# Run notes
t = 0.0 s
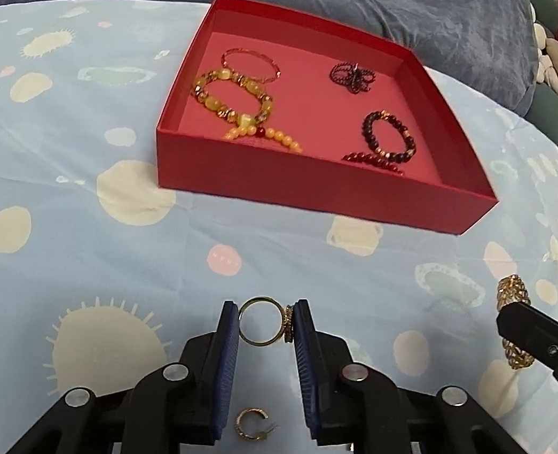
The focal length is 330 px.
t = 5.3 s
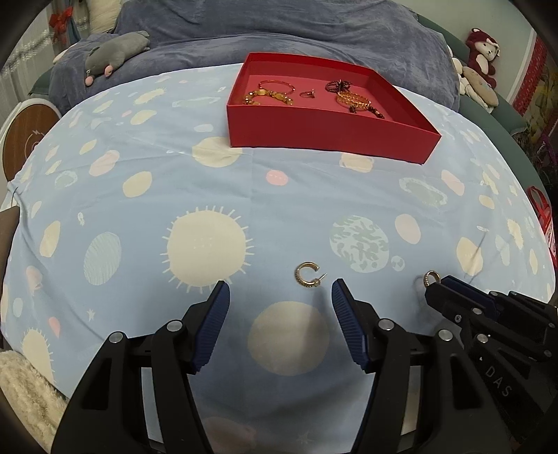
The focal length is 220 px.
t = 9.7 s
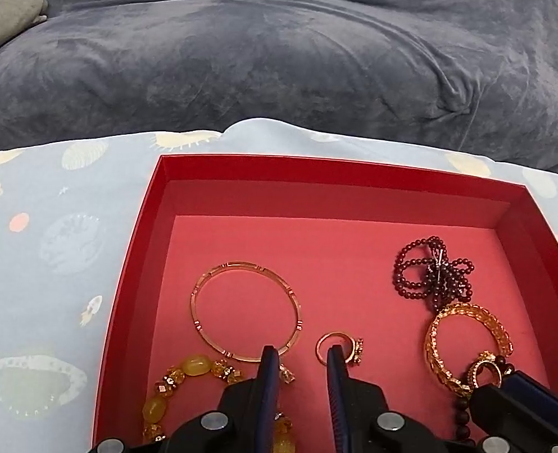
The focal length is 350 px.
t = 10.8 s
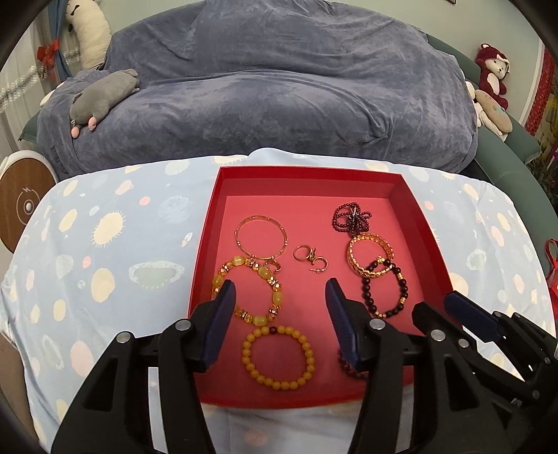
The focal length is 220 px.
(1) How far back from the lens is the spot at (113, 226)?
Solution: 245 mm
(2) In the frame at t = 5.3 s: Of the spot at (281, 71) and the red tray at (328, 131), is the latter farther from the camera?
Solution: No
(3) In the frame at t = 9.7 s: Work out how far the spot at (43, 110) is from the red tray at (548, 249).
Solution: 839 mm
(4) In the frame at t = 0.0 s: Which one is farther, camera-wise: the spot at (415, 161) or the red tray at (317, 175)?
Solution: The spot at (415, 161)
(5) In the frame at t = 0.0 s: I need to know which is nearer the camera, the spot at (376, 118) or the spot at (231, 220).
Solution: The spot at (231, 220)
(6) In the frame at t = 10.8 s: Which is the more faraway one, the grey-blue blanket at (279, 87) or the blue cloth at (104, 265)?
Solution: The grey-blue blanket
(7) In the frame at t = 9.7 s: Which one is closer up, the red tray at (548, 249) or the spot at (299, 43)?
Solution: The red tray at (548, 249)
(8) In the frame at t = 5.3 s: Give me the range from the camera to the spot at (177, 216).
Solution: 159 mm
